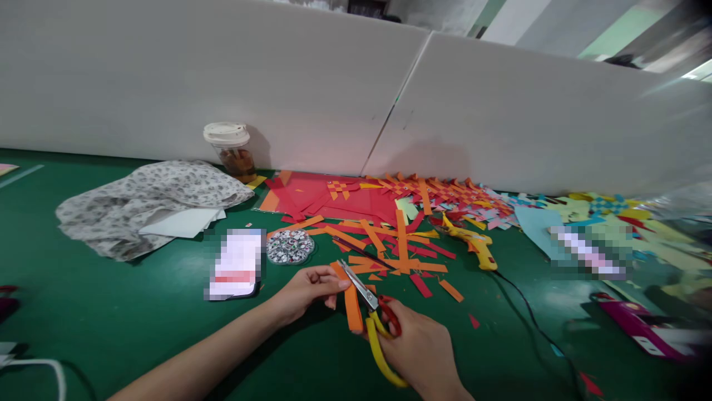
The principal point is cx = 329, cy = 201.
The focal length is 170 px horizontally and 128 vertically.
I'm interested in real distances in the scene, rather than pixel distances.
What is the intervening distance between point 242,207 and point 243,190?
0.188 ft

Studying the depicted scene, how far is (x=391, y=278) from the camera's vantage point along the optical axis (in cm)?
33.8

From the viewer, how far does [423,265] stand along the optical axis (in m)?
0.367

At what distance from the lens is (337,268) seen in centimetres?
24.7

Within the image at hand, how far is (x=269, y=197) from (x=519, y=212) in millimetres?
746

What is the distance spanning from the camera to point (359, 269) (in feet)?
1.130

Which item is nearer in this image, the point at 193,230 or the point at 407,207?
the point at 193,230

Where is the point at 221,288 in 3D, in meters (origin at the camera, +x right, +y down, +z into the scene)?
(-0.177, 0.188, 0.283)

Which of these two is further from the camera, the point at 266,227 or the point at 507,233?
the point at 507,233

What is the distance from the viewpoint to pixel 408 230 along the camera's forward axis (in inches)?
17.06

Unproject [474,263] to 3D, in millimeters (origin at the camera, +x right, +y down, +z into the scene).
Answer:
(327, 184, 387)

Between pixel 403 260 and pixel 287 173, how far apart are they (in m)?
0.444

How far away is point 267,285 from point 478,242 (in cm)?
46.9

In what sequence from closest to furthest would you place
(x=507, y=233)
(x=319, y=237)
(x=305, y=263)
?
(x=305, y=263) → (x=319, y=237) → (x=507, y=233)

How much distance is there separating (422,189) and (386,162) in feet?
0.512

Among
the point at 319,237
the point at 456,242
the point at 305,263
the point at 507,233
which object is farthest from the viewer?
the point at 507,233

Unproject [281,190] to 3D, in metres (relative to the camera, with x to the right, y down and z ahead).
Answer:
(-0.133, -0.041, 0.487)

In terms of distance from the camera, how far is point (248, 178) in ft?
1.658

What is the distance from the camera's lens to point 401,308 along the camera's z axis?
241 millimetres

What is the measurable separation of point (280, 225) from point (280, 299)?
0.205 m

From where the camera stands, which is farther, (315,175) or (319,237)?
(315,175)

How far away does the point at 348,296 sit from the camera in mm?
233

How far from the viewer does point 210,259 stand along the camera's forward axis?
325 millimetres
